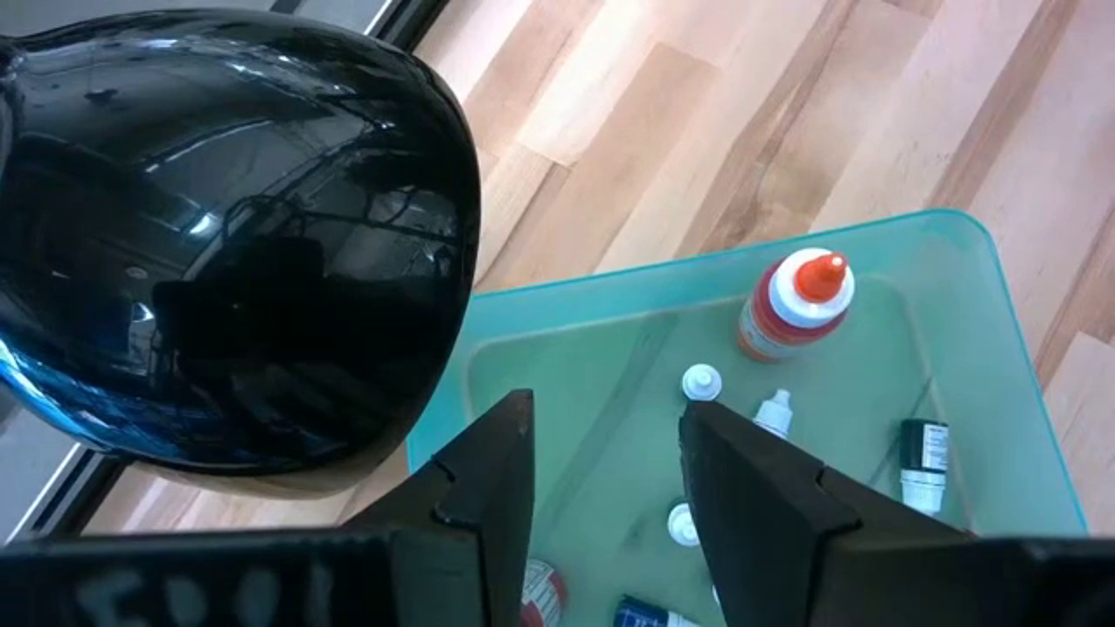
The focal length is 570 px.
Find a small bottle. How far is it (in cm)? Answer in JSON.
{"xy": [795, 307], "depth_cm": 20.2}
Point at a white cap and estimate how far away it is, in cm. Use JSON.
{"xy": [702, 382], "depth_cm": 26.4}
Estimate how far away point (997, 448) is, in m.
0.263
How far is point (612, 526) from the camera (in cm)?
28.8
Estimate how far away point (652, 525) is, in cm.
28.5
